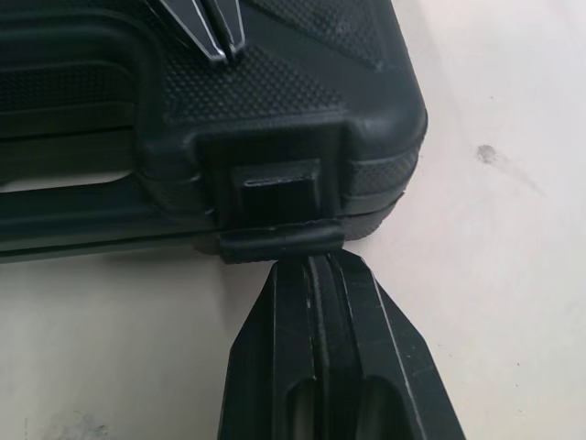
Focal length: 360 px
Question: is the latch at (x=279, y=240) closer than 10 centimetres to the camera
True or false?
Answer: true

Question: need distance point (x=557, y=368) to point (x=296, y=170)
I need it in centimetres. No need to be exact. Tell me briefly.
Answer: About 10 centimetres apart.

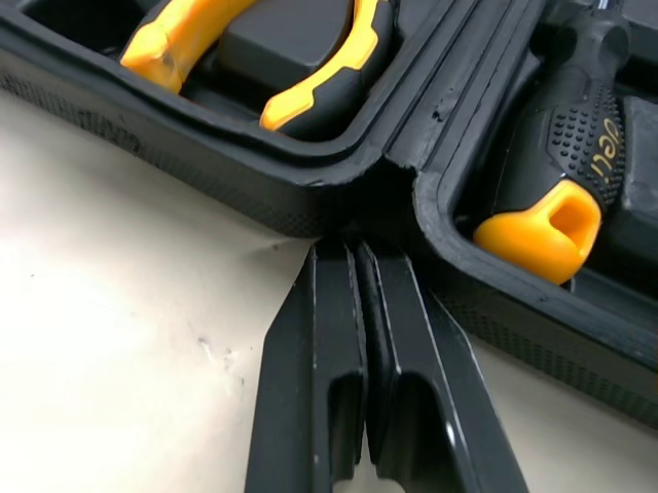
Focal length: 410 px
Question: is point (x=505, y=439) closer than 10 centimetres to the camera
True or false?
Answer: true

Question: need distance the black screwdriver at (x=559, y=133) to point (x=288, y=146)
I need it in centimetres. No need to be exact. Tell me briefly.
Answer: About 6 centimetres apart.

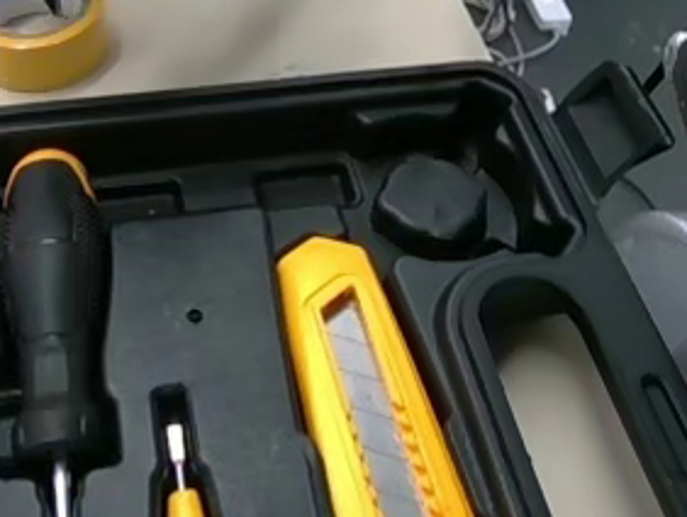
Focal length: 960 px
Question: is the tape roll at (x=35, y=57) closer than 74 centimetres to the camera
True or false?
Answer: true

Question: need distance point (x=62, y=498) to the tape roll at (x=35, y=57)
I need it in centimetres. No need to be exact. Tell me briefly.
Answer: About 16 centimetres apart.

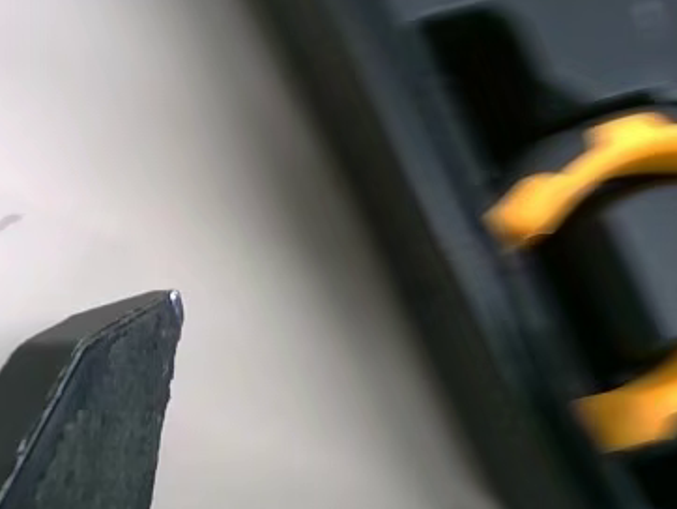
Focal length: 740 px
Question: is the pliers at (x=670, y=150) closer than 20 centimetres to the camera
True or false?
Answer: true

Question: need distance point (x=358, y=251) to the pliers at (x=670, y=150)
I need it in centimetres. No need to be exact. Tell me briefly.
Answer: About 6 centimetres apart.

